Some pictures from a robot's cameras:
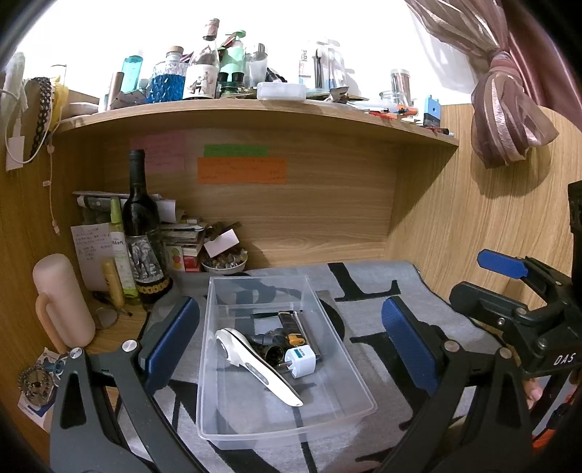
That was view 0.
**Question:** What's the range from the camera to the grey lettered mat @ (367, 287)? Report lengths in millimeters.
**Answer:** Approx. 481 mm

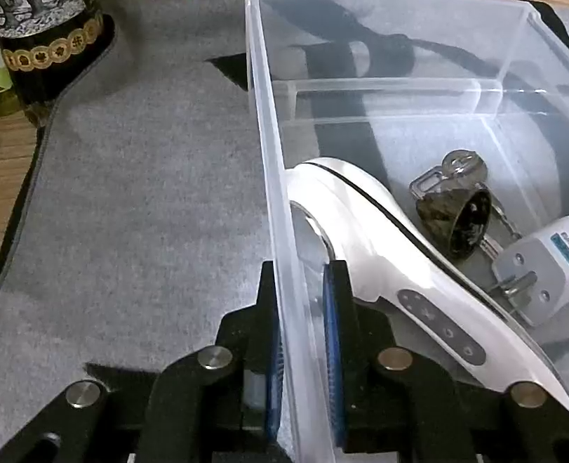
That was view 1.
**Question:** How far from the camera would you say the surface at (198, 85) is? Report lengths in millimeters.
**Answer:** Approx. 247 mm

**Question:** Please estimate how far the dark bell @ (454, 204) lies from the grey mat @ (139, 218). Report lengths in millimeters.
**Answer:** Approx. 146 mm

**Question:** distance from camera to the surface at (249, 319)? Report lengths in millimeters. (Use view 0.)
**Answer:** Approx. 364 mm

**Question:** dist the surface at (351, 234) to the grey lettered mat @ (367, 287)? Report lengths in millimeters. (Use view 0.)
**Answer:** Approx. 180 mm

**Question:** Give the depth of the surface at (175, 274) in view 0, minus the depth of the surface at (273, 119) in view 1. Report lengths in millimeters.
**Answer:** 277 mm

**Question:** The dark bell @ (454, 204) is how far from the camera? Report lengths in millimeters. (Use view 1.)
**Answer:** Approx. 179 mm

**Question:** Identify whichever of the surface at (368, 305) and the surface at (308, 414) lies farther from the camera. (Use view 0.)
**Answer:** The surface at (368, 305)

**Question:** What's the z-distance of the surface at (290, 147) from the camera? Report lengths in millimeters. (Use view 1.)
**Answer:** Approx. 225 mm

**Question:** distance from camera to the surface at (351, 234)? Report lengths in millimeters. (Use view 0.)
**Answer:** Approx. 612 mm

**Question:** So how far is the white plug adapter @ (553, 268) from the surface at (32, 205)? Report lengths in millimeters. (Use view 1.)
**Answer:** Approx. 246 mm

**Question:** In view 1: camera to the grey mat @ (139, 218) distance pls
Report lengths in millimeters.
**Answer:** Approx. 199 mm

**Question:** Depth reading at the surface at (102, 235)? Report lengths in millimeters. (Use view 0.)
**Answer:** Approx. 312 mm

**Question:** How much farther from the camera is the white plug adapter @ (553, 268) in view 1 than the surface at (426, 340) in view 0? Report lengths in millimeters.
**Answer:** 76 mm

